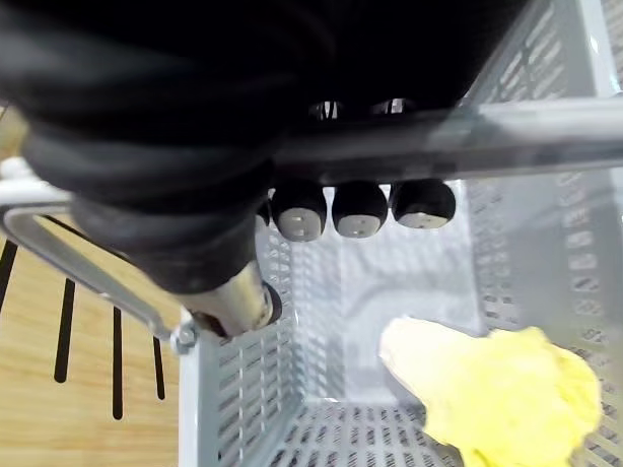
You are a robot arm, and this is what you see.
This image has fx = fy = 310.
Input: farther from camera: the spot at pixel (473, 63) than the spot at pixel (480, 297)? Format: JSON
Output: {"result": false}
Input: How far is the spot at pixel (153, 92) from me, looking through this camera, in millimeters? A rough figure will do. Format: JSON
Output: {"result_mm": 42}
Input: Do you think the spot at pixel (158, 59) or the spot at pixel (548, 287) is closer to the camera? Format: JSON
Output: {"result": "spot at pixel (158, 59)"}
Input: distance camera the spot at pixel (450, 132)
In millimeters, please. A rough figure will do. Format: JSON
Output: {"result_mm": 76}
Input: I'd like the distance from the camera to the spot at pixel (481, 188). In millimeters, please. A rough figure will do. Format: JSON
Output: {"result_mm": 299}
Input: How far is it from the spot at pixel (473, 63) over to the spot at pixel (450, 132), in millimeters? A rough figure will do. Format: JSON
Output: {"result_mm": 15}
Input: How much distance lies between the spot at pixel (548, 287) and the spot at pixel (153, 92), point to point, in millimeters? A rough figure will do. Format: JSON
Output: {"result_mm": 252}
